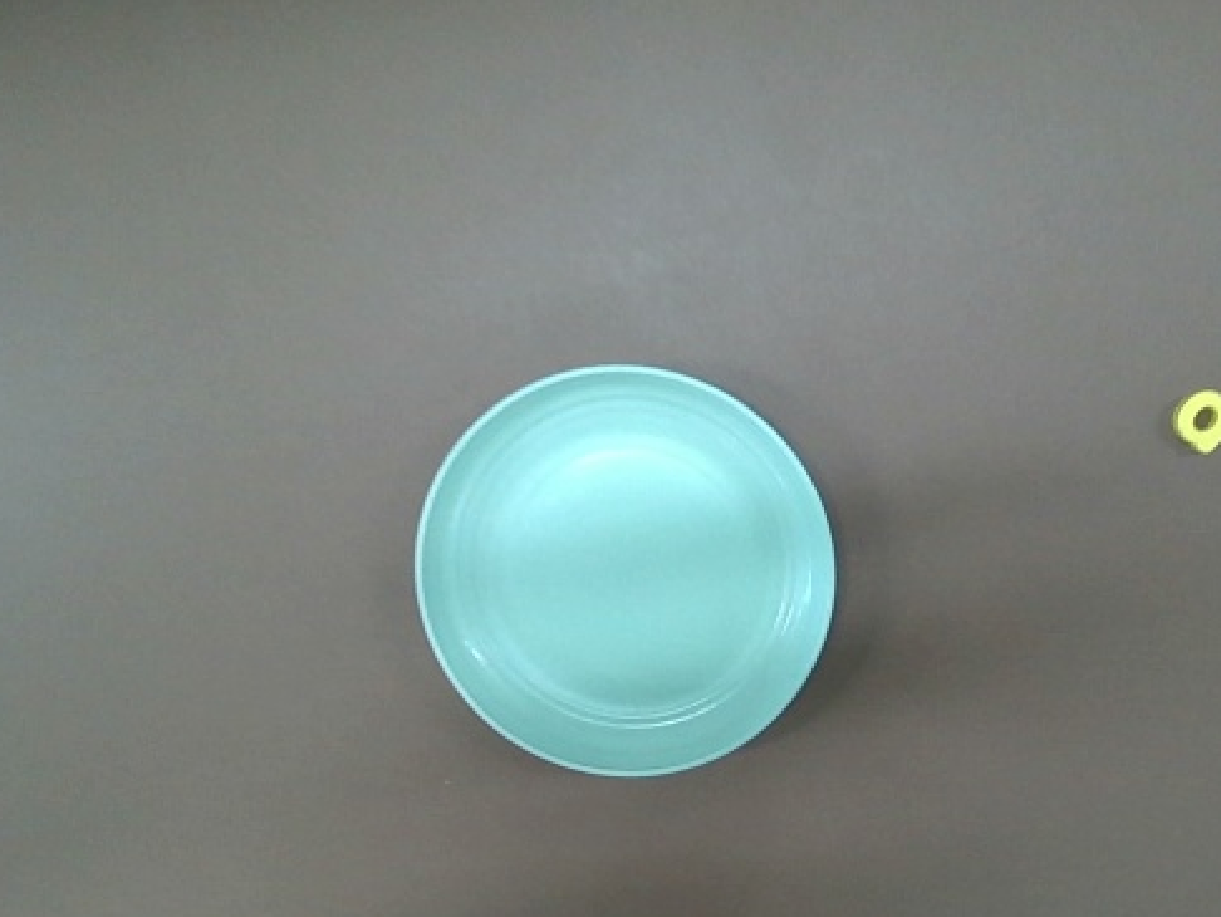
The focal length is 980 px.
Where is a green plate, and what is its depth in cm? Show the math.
Pixel: (624, 551)
Endpoints: (476, 422), (773, 719)
Apparent size = sqrt((773 - 476)^2 + (719 - 422)^2) = 420 px
Actual size ≈ 19.8 cm
Depth = focal length * actual size / apparent size = 980 * 19.8 / 420 = 46.2 cm
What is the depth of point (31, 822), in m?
0.533
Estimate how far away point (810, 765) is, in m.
0.500
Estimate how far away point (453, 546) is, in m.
0.472
